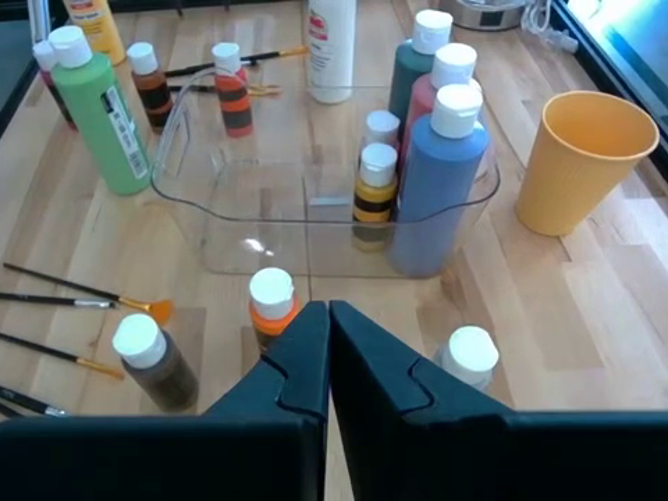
### Are the camera and the point at [587, 203] separated by more than 60 cm?
A) Yes
B) No
B

### How far is the point at [629, 390] to the point at [540, 20]?
A) 28.6 cm
B) 16.7 cm
C) 49.0 cm
C

### In terms of distance from the camera, by what margin does the point at [43, 34] exceed the point at [430, 155]?
A) 32.7 cm
B) 67.9 cm
A

### I need to know: is the point at [109, 141] nearer the camera than the point at [540, 20] is?
A) Yes
B) No
A

### The point at [629, 390] is how far from the camera?
A) 143.7 cm
B) 34.6 cm
C) 70.5 cm
D) 17.0 cm
B

### What depth would a depth sensor at the camera report for the point at [425, 169]?
A) 20.3 cm
B) 30.2 cm
B

### how far the point at [425, 169] from the point at [587, 203]
A) 17.3 cm
B) 12.0 cm
C) 8.4 cm
D) 5.8 cm
A

